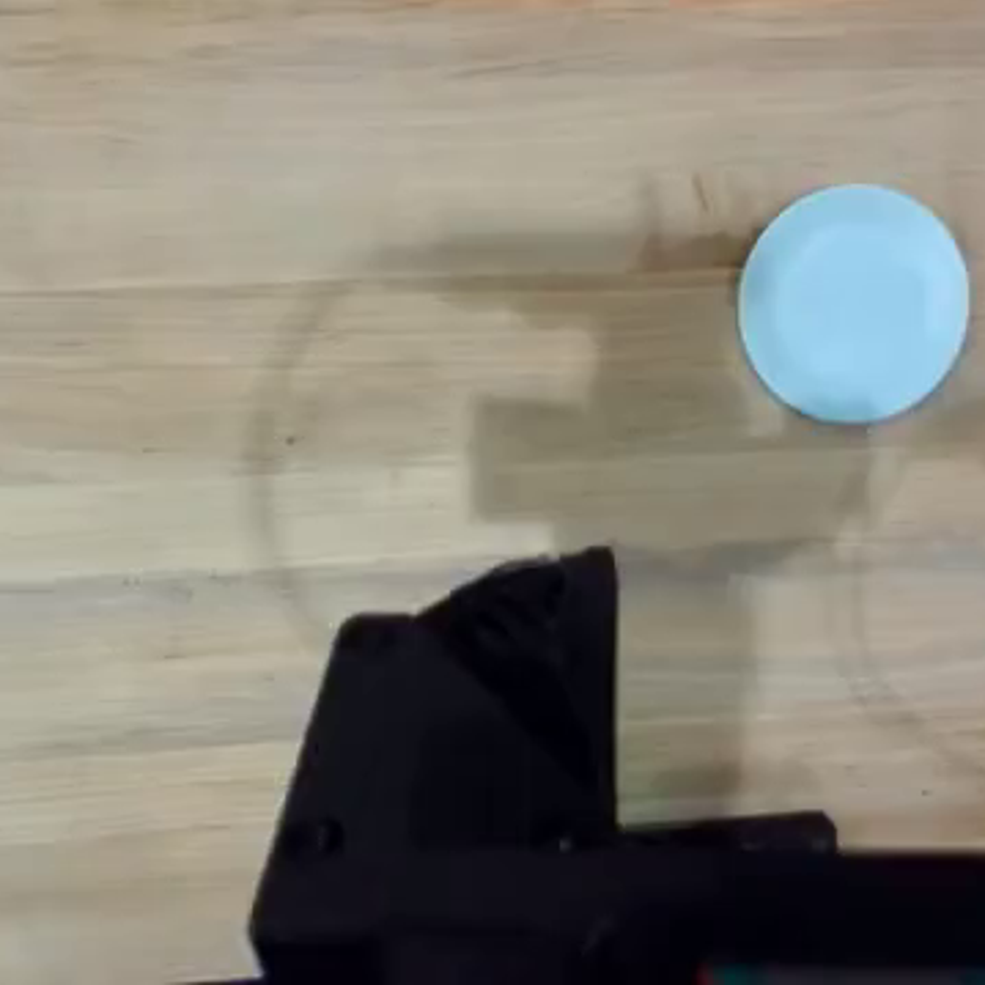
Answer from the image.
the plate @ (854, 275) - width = 0.113 m
